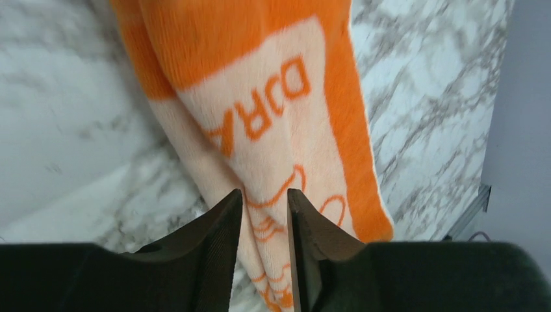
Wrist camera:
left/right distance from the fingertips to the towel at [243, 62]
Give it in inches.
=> That's 0.5 in left.
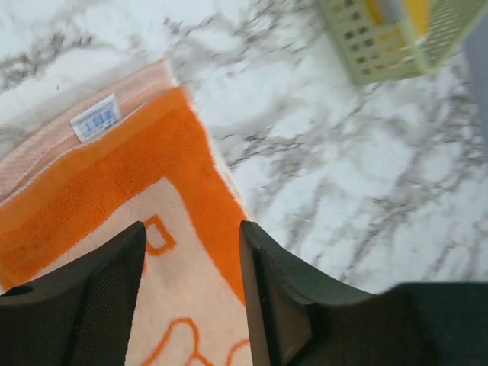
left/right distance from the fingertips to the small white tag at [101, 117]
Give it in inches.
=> That's 2.5 in left.
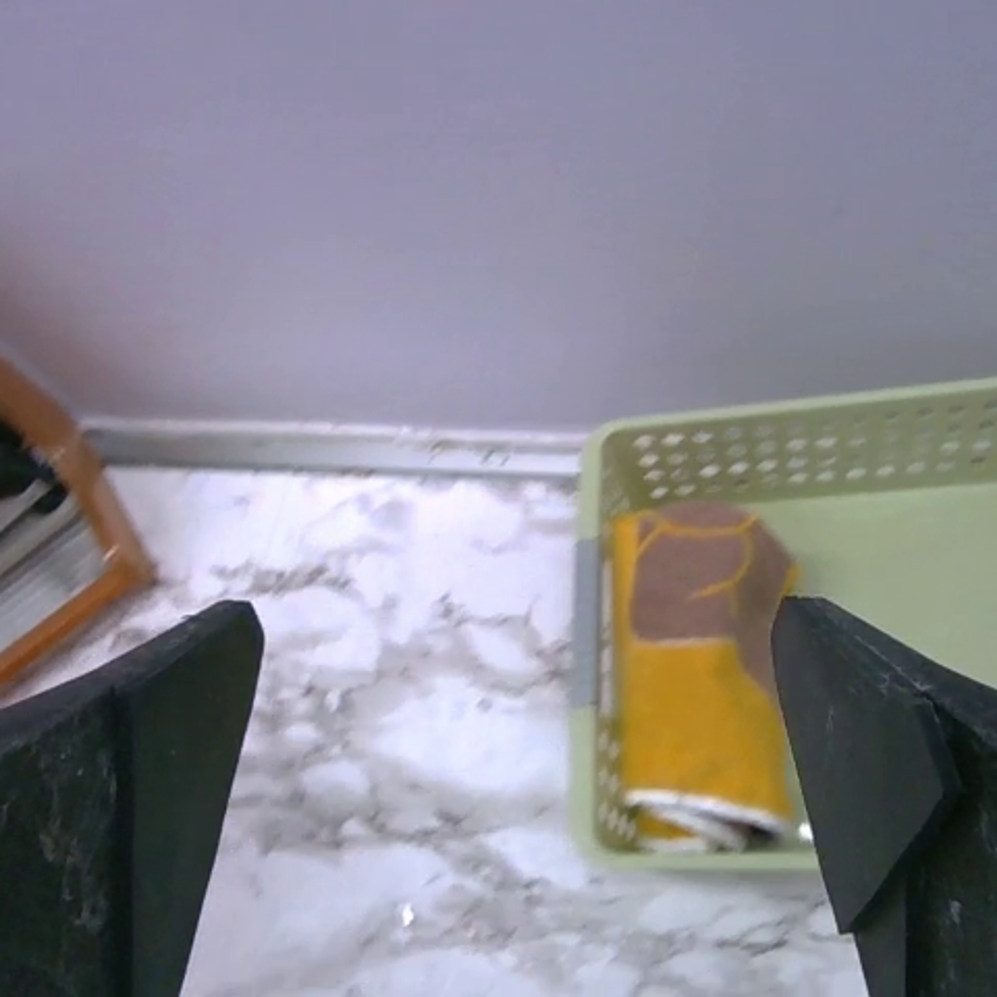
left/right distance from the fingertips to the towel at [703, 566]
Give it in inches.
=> That's 2.9 in right.
